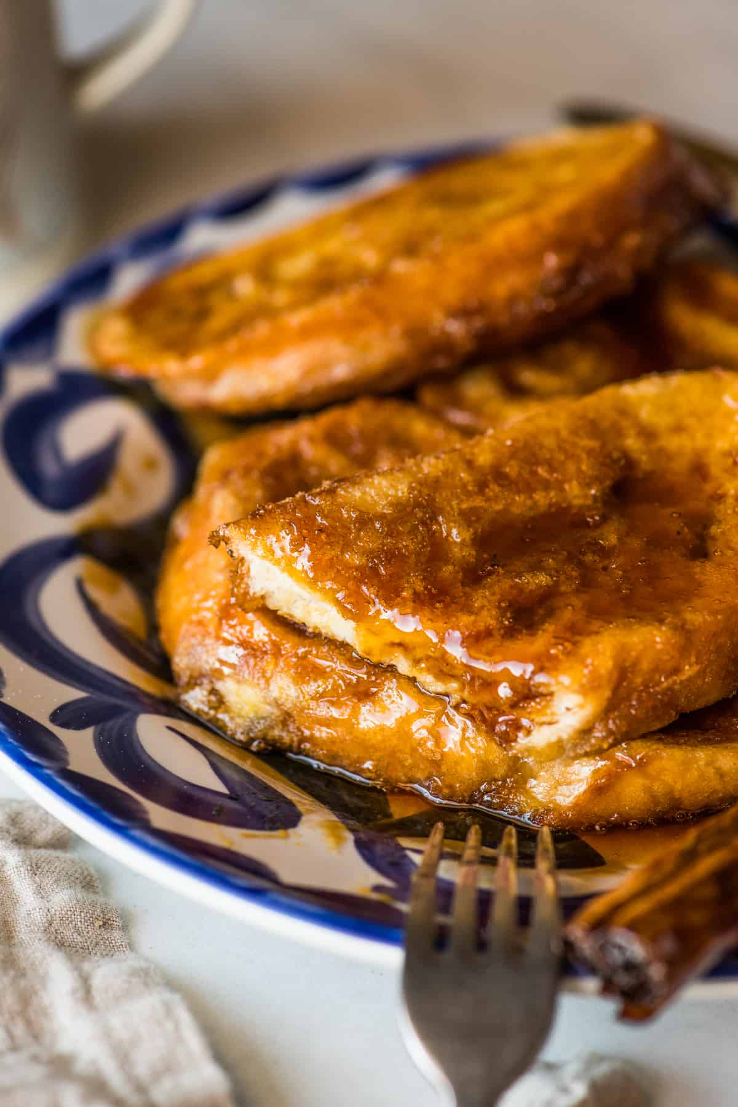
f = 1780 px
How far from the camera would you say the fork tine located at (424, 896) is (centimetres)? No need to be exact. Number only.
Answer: 31
